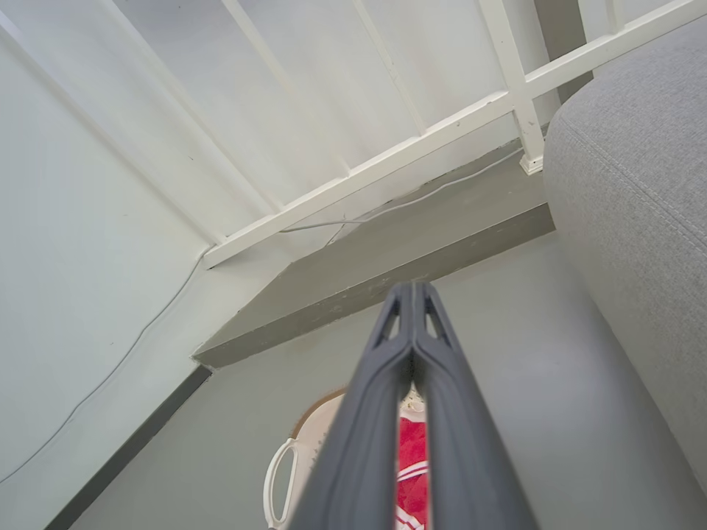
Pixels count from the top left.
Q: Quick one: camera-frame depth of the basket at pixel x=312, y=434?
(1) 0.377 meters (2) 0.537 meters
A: 2
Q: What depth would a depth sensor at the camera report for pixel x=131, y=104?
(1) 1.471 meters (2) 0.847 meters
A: 2
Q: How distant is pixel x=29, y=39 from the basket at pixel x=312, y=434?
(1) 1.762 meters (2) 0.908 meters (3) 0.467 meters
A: 2
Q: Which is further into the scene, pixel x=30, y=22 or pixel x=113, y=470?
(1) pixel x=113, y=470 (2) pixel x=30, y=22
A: 1
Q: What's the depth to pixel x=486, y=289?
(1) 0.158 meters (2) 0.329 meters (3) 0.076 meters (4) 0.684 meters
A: 4
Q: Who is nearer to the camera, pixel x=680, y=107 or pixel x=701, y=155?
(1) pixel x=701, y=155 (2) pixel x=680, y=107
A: 1
